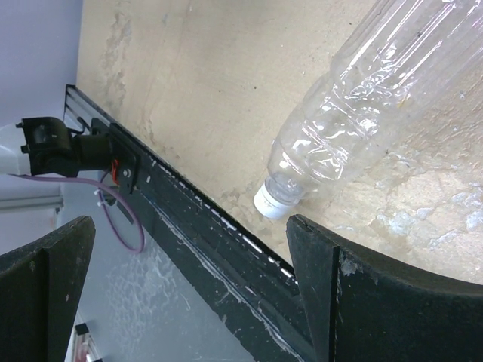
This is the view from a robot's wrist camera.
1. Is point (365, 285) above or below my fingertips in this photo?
Below
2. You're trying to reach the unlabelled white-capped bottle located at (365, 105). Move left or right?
Right
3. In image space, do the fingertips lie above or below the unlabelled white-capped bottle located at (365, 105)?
Below
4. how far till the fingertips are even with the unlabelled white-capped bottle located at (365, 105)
About 71 mm
